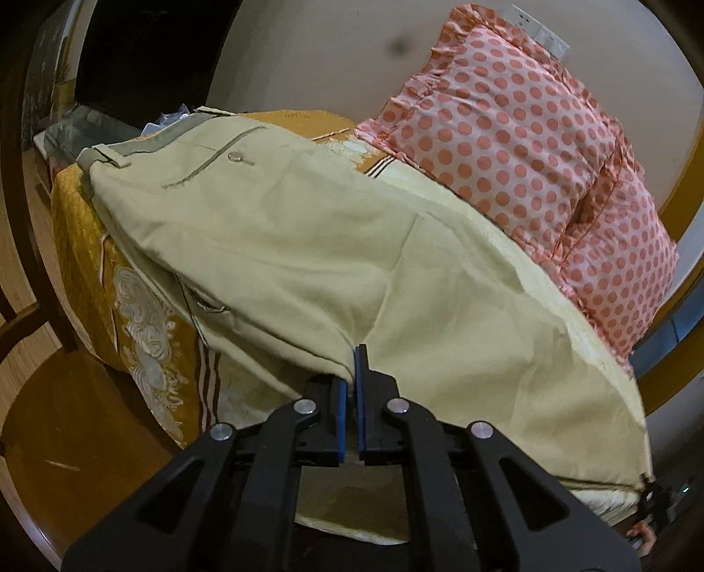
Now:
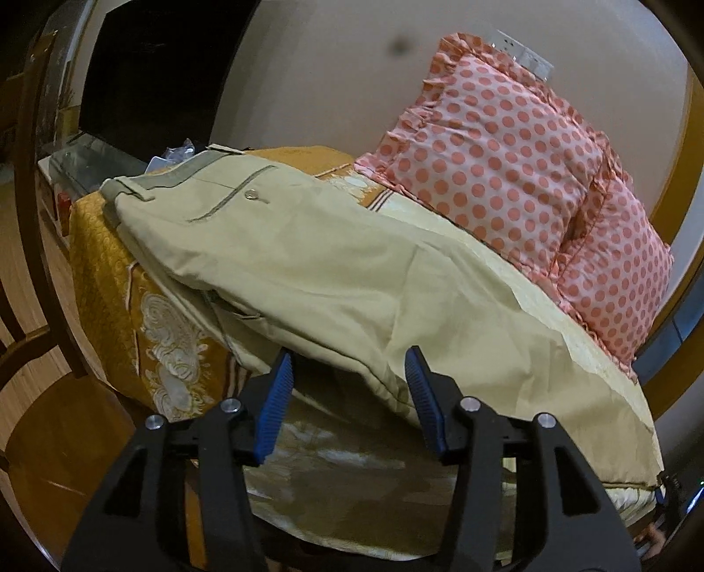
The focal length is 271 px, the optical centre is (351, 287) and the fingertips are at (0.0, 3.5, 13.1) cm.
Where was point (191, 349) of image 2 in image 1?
[161, 326]
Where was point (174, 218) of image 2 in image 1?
[148, 185]
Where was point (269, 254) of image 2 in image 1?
[248, 221]
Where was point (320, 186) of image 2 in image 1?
[315, 148]
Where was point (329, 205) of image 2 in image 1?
[323, 168]
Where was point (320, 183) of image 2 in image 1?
[315, 146]
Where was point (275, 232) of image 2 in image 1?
[258, 196]
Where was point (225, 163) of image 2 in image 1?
[212, 124]
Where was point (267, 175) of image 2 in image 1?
[255, 136]
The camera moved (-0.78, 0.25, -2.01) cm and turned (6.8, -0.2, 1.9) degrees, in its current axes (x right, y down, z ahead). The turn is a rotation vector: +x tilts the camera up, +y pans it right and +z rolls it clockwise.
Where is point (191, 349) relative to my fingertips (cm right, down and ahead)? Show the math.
Match in image 1: (161, 326)
Lens distortion: too large to triangulate
Depth by eye ≈ 13.6 cm
Right of the camera ≈ -9.4 cm
Down from the camera ≈ 3.6 cm
Offset = (right, down, depth) - fingertips = (-9.4, 3.6, 13.6) - (0.0, 3.5, 13.1) = (-9.4, 0.1, 0.5) cm
Would the fingertips close on that exact spot? no
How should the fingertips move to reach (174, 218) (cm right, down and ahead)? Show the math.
Match in image 1: (148, 185)
Lens distortion: too large to triangulate
Depth by eye ≈ 15.2 cm
Right of the camera ≈ -12.0 cm
Down from the camera ≈ -4.8 cm
Offset = (right, down, depth) - fingertips = (-12.0, -4.8, 15.2) - (0.0, 3.5, 13.1) = (-12.0, -8.3, 2.1) cm
Would the fingertips close on that exact spot? no
